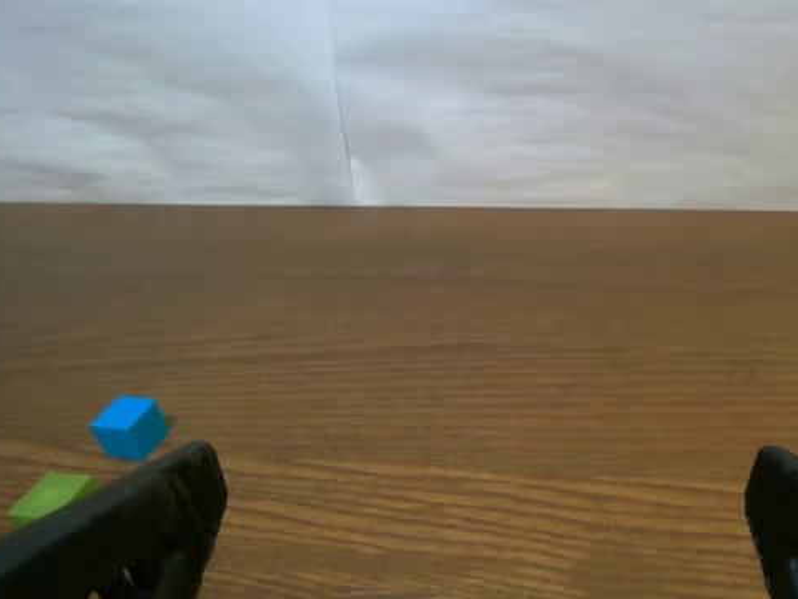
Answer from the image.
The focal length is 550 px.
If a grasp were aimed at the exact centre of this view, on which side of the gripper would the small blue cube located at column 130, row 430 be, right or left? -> left
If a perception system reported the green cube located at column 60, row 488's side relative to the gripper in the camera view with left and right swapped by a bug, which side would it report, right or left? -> right
